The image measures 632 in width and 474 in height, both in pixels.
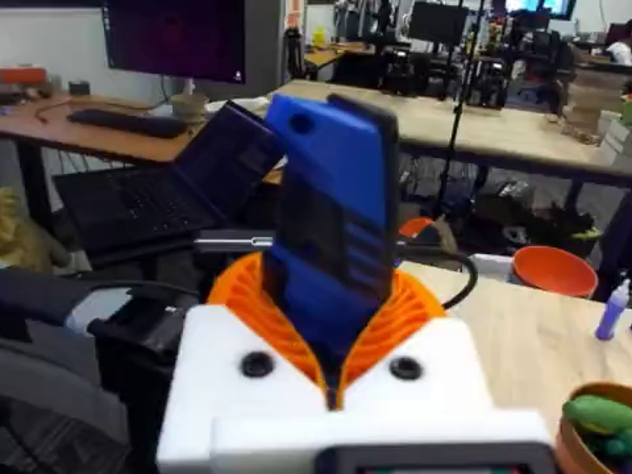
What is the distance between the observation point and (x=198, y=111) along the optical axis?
183.2 cm

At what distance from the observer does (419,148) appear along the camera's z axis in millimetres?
2032

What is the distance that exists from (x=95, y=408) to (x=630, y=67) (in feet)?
8.457

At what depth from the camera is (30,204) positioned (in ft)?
7.462

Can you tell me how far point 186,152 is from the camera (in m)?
1.079

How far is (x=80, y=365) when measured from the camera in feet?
1.186

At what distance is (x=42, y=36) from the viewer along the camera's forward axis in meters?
2.075

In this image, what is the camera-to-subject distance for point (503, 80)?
264.7 cm

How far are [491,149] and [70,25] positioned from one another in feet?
6.403

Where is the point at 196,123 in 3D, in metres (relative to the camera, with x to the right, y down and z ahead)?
(-0.455, -0.436, 1.837)

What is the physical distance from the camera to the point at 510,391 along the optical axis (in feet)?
2.027

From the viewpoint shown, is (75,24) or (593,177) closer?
(593,177)

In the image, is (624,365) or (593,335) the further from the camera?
(593,335)

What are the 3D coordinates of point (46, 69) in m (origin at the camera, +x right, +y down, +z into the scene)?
(-1.190, -0.744, 2.128)

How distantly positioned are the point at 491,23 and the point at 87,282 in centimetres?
572.8

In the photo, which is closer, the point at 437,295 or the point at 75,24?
the point at 437,295

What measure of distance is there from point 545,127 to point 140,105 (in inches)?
75.48
